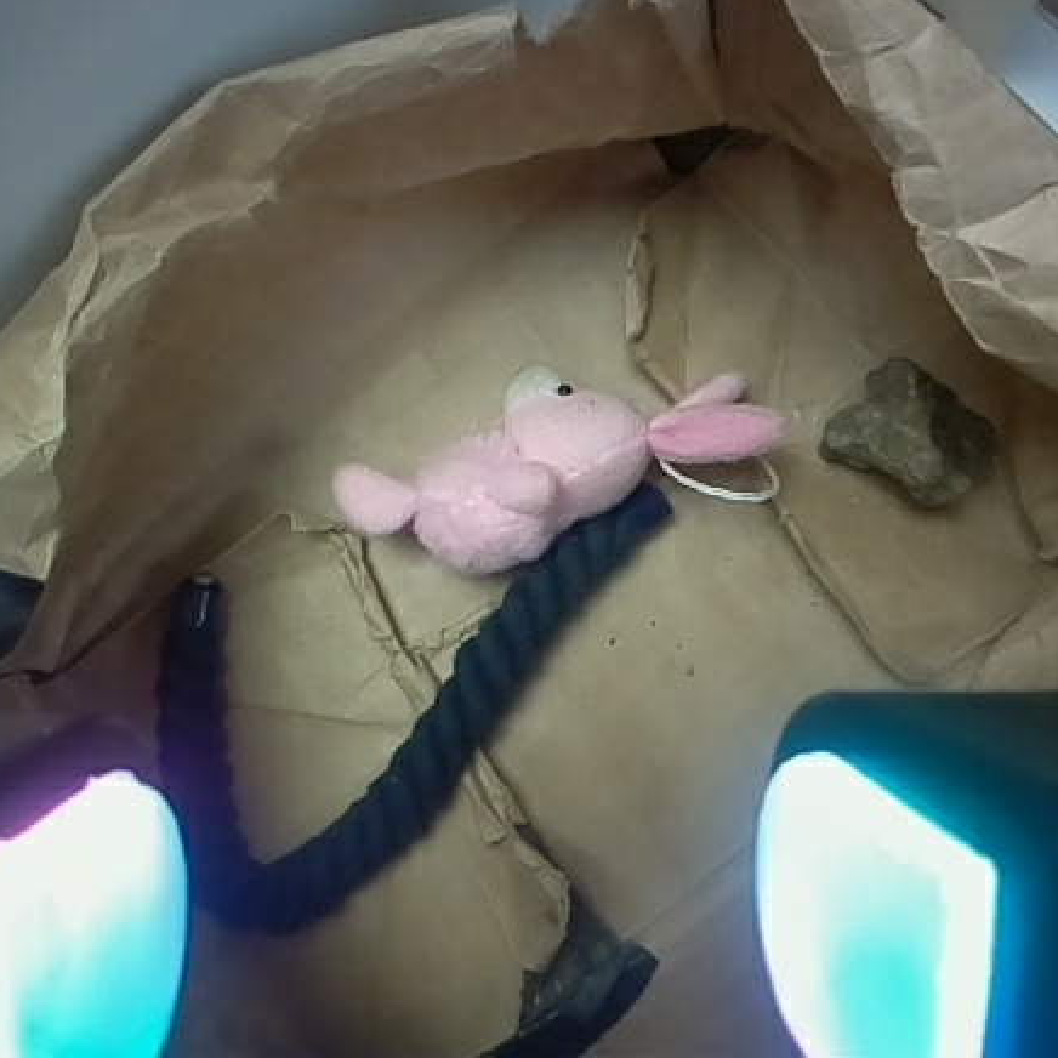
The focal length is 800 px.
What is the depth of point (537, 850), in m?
0.20
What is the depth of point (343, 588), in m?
0.23
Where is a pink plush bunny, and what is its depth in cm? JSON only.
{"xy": [520, 479], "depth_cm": 18.7}
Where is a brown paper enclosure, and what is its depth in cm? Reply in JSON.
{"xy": [314, 209], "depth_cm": 19.7}
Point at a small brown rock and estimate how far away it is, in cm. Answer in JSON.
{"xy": [911, 428], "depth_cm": 18.8}
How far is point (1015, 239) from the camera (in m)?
0.12
